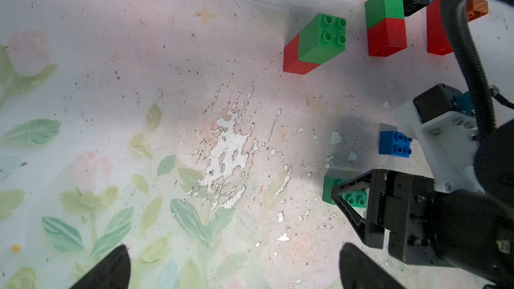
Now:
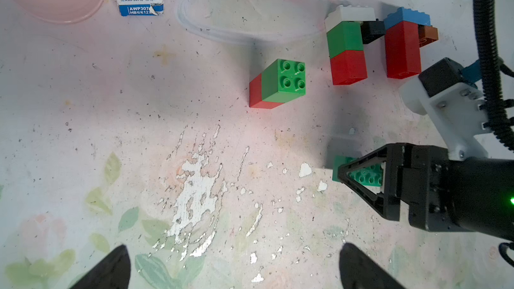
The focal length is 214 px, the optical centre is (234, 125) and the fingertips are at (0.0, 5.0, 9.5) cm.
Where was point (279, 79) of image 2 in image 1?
[319, 32]
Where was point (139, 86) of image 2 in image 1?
[180, 42]
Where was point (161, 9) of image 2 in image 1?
out of view
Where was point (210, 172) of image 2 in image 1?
[242, 130]
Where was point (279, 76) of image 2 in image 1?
[319, 30]
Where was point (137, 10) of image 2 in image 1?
out of view
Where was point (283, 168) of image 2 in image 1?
[314, 134]
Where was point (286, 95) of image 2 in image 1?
[325, 52]
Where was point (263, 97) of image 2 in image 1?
[299, 56]
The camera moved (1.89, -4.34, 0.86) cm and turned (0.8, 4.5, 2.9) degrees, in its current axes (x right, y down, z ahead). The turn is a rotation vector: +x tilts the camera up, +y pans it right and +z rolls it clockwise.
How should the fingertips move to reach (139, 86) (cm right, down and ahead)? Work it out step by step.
Match in image 1: (180, 42)
Lens distortion: small, but non-square pixels can throw off triangulation
Depth by eye ≈ 24.3 cm
Right of the camera ≈ -10.8 cm
Down from the camera ≈ -4.2 cm
From the fingertips = (right, down, depth) − fingertips = (-10.8, -4.2, 24.3) − (0.0, 5.0, 9.5) = (-10.8, -9.2, 14.8) cm
Would the fingertips close on that exact spot? no
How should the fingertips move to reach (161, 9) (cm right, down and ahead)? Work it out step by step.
Match in image 1: out of view, so can't triangulate
Depth by eye ≈ 25.1 cm
Right of the camera ≈ -8.6 cm
Down from the camera ≈ -12.7 cm
From the fingertips = (right, down, depth) − fingertips = (-8.6, -12.7, 25.1) − (0.0, 5.0, 9.5) = (-8.6, -17.7, 15.6) cm
Would the fingertips close on that exact spot? no
